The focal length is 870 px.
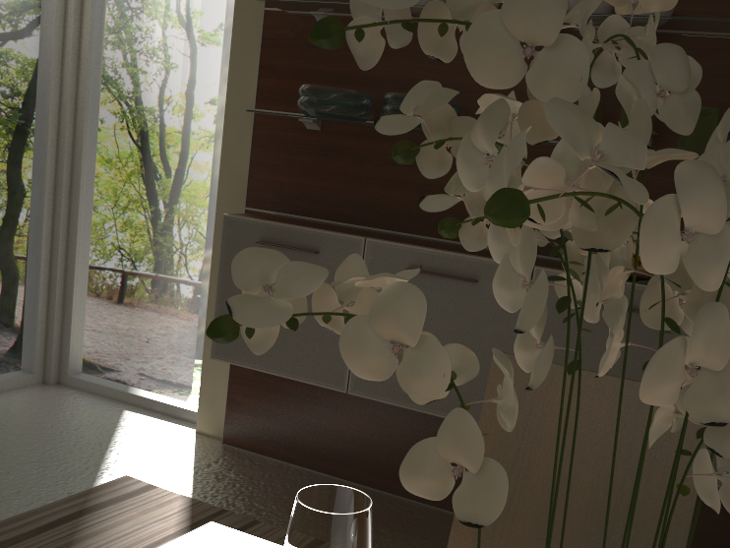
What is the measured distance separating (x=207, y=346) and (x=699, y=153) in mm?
2236

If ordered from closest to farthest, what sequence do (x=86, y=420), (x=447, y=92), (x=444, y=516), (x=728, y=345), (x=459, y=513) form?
(x=728, y=345) < (x=459, y=513) < (x=447, y=92) < (x=444, y=516) < (x=86, y=420)

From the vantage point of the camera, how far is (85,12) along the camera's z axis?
4.24 metres

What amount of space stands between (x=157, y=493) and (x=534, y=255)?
3094mm

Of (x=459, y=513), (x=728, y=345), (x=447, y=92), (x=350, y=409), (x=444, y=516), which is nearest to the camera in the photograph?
(x=728, y=345)

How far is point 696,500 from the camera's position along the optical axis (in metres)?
1.25

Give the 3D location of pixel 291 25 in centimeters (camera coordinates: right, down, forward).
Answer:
(-29, -99, 356)

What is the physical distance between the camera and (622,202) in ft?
1.00

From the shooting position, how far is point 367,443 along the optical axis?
3504 millimetres

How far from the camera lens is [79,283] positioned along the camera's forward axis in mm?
4395

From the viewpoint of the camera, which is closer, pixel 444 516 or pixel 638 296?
pixel 638 296

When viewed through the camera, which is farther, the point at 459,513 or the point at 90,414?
the point at 90,414

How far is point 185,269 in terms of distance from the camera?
4.08 meters

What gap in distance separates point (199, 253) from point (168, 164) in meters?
0.44

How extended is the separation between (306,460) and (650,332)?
5.34ft

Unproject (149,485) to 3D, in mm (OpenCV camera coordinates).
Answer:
(-811, 796, 3284)

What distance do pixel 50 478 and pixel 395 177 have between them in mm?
1715

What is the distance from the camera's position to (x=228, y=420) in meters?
3.82

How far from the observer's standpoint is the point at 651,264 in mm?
295

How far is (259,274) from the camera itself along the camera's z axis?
0.36 m

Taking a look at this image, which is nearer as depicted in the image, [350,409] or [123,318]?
[350,409]

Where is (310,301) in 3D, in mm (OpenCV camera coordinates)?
(-198, 101, 3189)

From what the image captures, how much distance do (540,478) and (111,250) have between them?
332 centimetres
